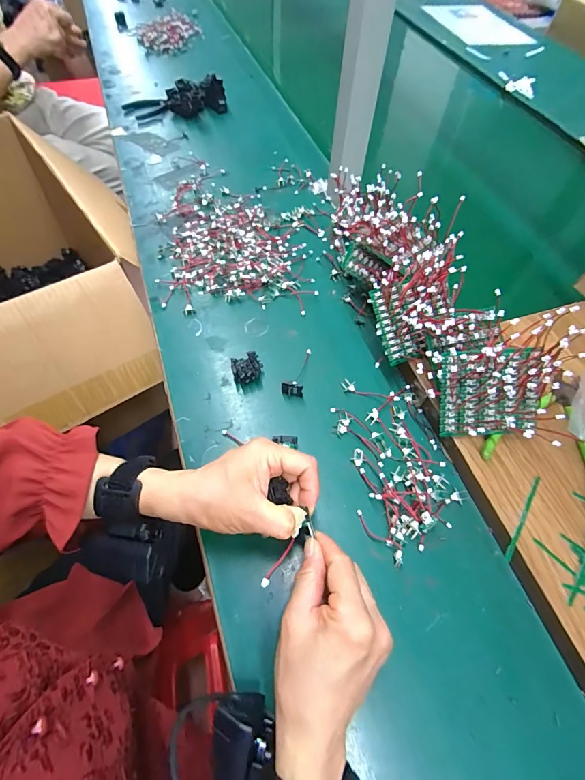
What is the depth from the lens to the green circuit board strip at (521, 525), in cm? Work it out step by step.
Edges: (538, 476), (507, 561)
Real size across the view ≈ 7.9 cm
Size in the image = √((538 - 507)² + (561 - 476)²) = 90 px
Focal length ≈ 380 px
Distance = focal length × real size / size in the image = 380 × 7.9 / 90 = 33.4 cm
